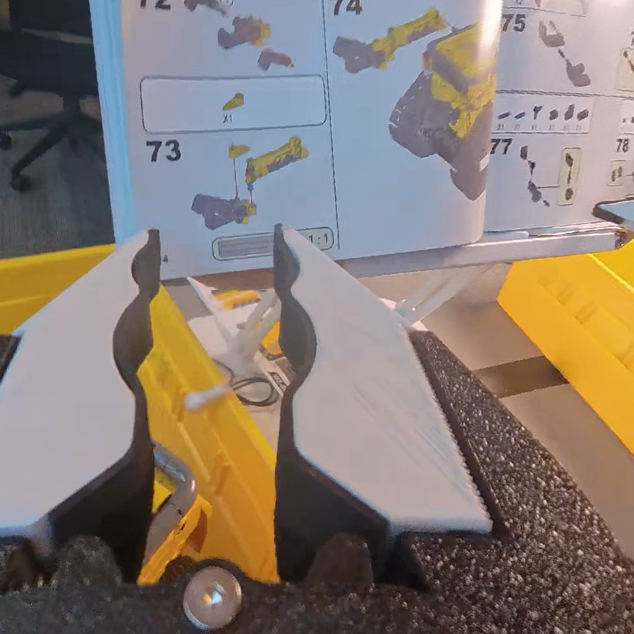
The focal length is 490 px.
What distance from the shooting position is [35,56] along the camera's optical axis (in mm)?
1524

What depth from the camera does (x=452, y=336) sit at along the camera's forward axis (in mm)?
485

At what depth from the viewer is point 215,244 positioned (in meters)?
0.19

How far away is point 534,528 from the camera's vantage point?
0.07 m

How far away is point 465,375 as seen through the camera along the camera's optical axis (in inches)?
3.66

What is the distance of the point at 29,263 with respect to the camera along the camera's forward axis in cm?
25.2

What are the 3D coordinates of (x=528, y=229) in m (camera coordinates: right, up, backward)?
(0.107, 0.048, -0.283)

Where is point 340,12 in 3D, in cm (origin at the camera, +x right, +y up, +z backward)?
(0.8, 11.7, -18.7)

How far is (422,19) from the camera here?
208 millimetres

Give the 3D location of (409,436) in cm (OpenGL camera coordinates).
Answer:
(1.3, -1.8, -8.0)

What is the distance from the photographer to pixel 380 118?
20.9 centimetres

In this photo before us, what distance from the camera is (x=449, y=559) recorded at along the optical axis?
0.07 meters
